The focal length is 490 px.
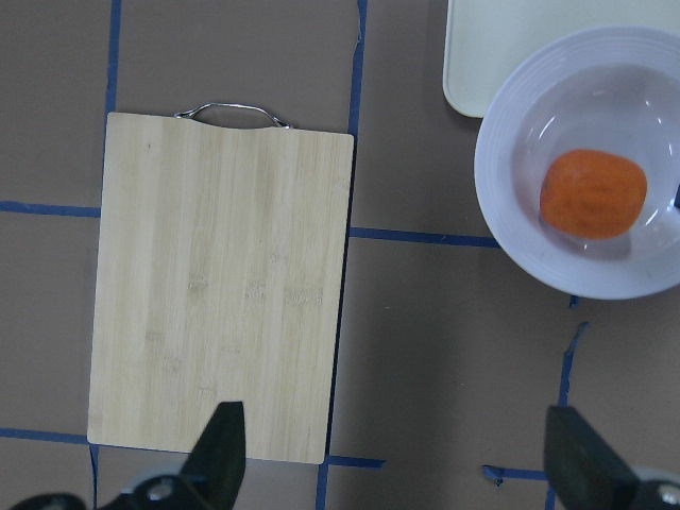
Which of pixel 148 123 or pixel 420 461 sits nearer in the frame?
pixel 148 123

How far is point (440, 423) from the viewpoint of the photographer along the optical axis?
0.510m

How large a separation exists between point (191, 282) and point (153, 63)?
21.9 cm

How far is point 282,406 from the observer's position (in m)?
0.497

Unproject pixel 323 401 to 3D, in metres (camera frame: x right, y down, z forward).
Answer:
(-0.019, 0.145, 0.497)

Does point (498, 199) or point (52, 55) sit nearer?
point (498, 199)

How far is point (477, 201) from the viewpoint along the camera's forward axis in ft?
1.622

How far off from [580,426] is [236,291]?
1.298 feet

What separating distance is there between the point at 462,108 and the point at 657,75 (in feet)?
0.536

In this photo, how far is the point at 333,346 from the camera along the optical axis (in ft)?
1.616

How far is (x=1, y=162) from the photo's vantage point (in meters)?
0.492

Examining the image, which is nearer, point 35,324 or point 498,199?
point 498,199

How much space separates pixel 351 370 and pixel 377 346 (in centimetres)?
3.7

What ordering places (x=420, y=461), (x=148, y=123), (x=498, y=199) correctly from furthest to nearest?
(x=420, y=461) > (x=148, y=123) > (x=498, y=199)

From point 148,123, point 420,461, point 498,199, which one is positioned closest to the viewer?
point 498,199

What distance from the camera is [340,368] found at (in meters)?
0.508

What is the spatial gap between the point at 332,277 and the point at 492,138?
0.196 metres

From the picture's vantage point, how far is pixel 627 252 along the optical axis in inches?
17.20

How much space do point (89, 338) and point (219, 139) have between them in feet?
0.797

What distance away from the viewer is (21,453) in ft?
1.685

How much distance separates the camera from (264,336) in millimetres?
492

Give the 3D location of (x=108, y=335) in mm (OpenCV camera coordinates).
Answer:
(-234, 78, 494)

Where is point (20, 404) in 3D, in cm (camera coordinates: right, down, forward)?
(-33.5, 15.3, 51.0)
